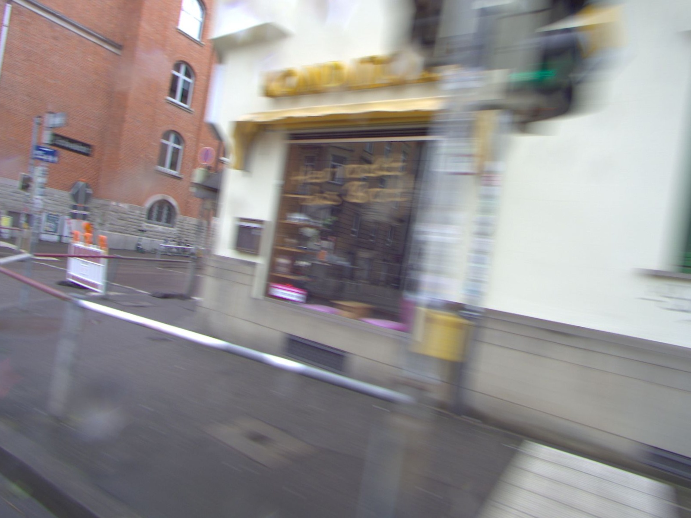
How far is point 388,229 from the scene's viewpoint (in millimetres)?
5226

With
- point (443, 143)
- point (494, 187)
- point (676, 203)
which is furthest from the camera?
point (494, 187)

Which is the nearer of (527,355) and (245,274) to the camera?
(527,355)

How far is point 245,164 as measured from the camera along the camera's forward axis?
6.12 m

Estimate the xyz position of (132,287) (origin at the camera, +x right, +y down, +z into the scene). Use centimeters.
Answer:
(-607, 78, 1226)

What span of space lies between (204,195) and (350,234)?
369 cm

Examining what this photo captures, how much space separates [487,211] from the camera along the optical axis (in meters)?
4.12

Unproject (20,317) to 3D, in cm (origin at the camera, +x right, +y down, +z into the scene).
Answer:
(-475, 83, 629)

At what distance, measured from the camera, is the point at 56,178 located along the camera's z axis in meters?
23.6

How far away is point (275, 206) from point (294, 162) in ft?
2.34

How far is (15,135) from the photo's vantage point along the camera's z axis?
22.0m

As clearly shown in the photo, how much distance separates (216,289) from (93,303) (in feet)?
11.4

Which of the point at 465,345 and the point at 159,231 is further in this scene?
the point at 159,231

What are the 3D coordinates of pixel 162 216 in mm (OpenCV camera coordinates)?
(-13394, -2939, 31488)

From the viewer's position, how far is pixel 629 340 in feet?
11.3

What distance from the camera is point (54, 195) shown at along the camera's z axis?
2350 cm

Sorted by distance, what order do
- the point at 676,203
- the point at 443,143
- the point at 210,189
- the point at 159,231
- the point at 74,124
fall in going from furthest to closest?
the point at 159,231, the point at 74,124, the point at 210,189, the point at 676,203, the point at 443,143

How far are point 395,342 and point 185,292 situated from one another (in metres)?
9.35

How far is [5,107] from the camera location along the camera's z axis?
2153cm

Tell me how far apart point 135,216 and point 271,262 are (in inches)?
899

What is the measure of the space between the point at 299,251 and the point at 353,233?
212 inches

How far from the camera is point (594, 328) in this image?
3.63 meters

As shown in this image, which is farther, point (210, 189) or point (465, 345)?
point (210, 189)
